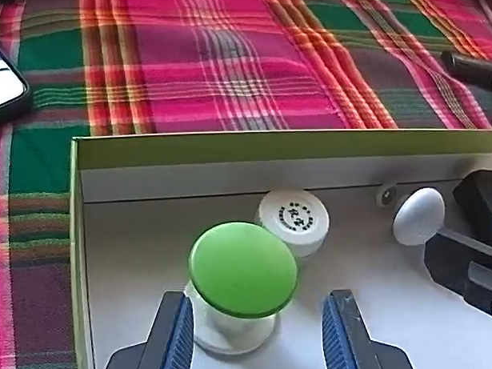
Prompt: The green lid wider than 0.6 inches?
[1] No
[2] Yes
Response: [2]

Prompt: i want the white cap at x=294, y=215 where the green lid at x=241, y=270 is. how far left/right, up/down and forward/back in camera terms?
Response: 0.7 inches left, then 0.5 inches down, then 1.3 inches back

